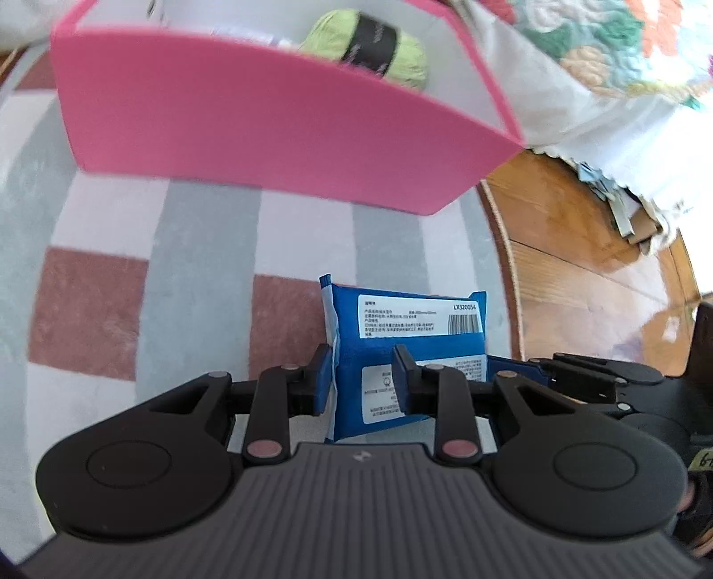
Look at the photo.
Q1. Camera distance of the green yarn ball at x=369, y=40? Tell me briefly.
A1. About 23 centimeters from the camera.

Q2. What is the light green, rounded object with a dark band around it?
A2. A ball of yarn.

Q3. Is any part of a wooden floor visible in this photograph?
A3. Yes, on the right side.

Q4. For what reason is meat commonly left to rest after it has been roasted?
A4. Resting allows the juices to redistribute, so that the meat remains moist when it is carved.

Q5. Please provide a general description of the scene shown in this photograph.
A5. A black gripper is positioned around a small blue packet with white printed labels, which rests on a checked and striped cloth. Behind it stands an open pink box holding a light green ball of yarn. A floral fabric and a wooden floor are visible at the upper right.

